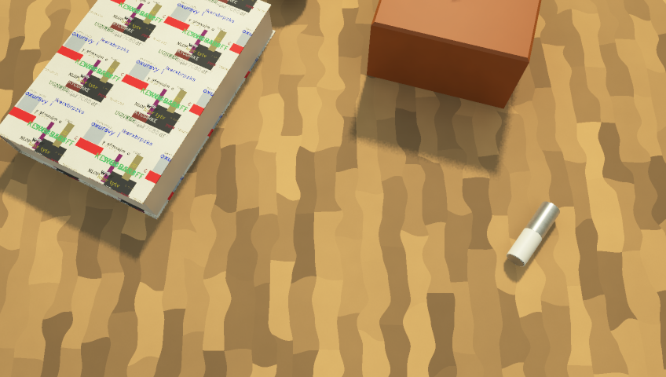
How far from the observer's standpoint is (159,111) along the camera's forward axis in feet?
1.349

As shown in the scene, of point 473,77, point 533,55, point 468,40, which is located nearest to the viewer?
point 468,40

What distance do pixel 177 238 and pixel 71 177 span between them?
9.8cm

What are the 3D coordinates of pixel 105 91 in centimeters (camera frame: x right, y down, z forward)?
(-16.9, -7.2, 41.8)

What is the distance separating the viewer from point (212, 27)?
43.8cm

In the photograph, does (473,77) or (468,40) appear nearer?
(468,40)

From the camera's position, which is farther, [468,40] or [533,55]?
[533,55]

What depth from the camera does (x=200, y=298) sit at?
1.296 feet

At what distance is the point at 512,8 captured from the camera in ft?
1.317

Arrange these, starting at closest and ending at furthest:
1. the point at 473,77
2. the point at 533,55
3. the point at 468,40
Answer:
the point at 468,40 < the point at 473,77 < the point at 533,55

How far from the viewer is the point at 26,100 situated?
16.34 inches

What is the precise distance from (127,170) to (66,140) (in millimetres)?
52

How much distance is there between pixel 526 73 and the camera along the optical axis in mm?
461

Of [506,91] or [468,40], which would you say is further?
[506,91]

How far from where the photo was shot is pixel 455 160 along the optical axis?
432 mm

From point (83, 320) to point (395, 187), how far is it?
241mm

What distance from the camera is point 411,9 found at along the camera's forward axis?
1.318ft

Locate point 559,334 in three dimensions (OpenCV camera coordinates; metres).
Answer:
(0.155, 0.100, 0.384)

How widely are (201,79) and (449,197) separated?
8.09 inches

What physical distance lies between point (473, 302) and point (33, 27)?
425 mm

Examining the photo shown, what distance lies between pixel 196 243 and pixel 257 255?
0.046 m

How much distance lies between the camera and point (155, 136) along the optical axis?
1.324 ft

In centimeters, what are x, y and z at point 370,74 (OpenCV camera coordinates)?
(3.0, -9.3, 45.6)
